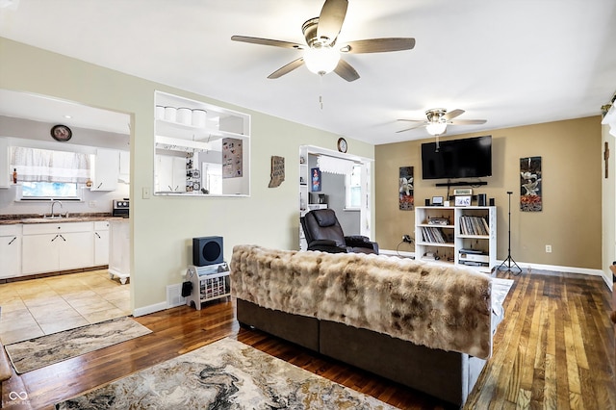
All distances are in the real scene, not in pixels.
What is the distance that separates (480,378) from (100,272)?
213 inches

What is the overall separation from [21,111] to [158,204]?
10.1ft

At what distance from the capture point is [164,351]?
2.39m

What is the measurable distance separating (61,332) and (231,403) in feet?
6.50

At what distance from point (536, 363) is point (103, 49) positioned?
4130 millimetres

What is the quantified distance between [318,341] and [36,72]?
3.13 m

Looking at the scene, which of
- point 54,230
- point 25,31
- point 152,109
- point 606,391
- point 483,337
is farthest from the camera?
point 54,230

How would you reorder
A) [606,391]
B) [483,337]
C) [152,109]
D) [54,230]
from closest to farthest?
[483,337] → [606,391] → [152,109] → [54,230]

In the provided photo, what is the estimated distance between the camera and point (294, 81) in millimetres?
3330

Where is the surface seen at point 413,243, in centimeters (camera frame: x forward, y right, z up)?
(634, 212, -79)

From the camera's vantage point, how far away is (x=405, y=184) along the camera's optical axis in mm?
6445

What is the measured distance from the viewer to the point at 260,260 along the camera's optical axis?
2.48m

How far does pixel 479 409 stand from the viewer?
1.71 metres

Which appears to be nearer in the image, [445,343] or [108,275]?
[445,343]

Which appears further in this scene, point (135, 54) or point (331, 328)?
point (135, 54)

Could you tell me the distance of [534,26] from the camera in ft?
7.54

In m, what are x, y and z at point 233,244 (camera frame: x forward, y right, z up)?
(4.11, -0.97, -0.52)

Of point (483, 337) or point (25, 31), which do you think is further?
point (25, 31)

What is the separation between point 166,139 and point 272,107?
1418 millimetres

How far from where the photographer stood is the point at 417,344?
69.2 inches

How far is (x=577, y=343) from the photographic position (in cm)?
248

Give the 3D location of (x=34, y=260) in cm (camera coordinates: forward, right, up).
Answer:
(459, -400, -81)

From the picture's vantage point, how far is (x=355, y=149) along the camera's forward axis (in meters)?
6.32
